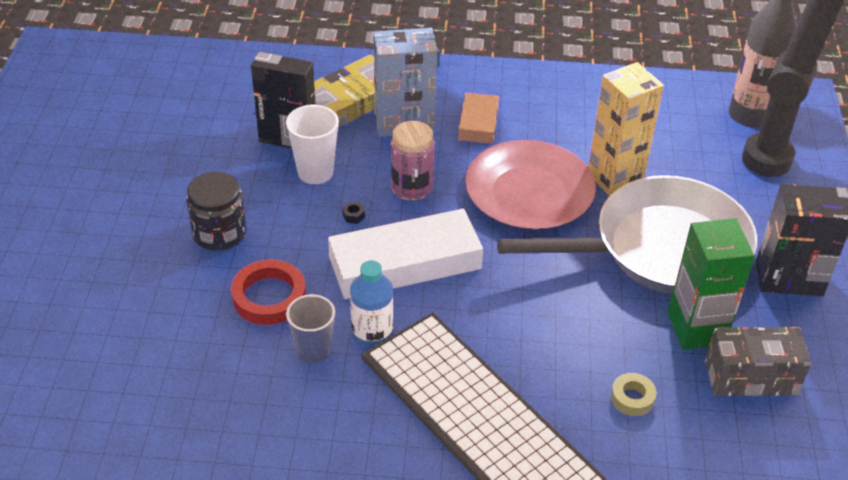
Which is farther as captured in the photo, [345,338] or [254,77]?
[254,77]

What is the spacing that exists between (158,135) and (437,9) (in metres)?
2.074

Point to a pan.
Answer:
[647, 227]

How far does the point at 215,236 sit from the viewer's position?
5.800 ft

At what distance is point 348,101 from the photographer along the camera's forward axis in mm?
1999

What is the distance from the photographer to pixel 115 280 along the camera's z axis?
1751 mm

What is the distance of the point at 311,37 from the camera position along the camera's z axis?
148.97 inches

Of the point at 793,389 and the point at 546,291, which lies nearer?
the point at 793,389

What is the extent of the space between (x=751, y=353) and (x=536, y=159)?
0.531m

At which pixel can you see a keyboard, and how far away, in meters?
(473, 407), 1.582 meters

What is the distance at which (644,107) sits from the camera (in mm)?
1789

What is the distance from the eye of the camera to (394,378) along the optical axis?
161.4 cm

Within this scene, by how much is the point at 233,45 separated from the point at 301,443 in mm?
903

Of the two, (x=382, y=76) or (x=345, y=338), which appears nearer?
(x=345, y=338)

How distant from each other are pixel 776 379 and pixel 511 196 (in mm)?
521

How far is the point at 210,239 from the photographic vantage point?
1.773 m

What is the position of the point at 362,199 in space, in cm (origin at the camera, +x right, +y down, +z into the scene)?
(-10.0, -6.6, 188.5)

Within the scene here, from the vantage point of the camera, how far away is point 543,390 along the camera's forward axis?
1622 mm

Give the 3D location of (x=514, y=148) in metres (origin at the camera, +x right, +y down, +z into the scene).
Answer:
(0.152, -0.153, 1.952)
